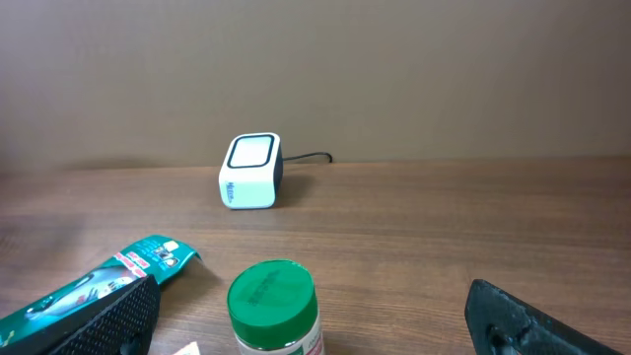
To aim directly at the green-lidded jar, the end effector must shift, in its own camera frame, down.
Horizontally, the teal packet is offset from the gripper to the left.
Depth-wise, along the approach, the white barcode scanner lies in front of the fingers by 38 centimeters.
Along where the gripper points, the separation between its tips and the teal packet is 22 centimeters.
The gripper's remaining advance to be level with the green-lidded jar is 10 centimeters.
